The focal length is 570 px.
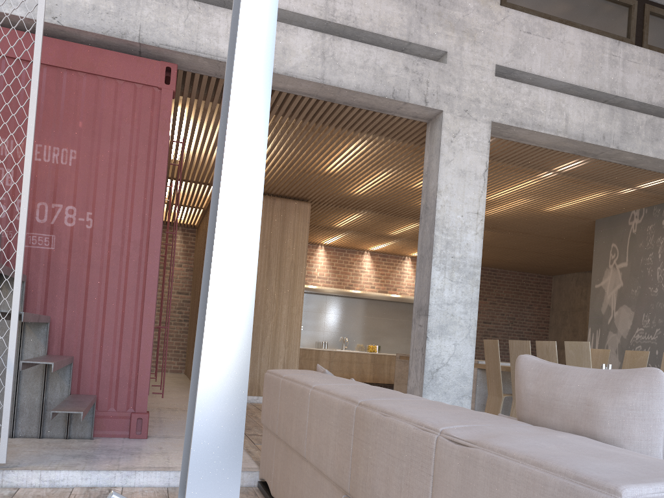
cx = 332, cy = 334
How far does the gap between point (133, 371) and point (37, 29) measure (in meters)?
2.46

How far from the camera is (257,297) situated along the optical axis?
28.7 feet

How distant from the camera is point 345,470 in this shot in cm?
215

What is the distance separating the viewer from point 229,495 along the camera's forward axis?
0.96 metres

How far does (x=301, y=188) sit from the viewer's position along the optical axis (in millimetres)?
8455

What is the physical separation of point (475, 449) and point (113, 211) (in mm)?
4052

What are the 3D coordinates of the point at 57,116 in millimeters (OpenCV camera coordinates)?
(-2148, -1708, 4449)

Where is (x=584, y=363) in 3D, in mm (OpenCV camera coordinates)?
(2321, 264, 5225)

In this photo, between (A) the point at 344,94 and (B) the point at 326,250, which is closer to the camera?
(A) the point at 344,94

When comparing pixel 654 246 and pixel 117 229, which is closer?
pixel 117 229

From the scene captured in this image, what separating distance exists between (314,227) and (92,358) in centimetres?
722

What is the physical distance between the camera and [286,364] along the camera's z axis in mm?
8897

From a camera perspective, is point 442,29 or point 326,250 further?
point 326,250

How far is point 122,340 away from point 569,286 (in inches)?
501

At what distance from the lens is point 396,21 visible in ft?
17.0

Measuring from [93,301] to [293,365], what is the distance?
15.3 feet

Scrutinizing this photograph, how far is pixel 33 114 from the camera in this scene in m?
3.39

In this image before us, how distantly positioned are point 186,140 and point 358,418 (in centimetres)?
563

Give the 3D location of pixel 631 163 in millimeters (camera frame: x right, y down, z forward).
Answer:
(3348, -1912, 6361)

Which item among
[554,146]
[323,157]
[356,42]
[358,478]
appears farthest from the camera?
[323,157]

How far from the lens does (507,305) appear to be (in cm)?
1478

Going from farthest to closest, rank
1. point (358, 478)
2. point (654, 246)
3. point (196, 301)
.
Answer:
point (196, 301)
point (654, 246)
point (358, 478)

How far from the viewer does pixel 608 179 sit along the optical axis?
6995 mm
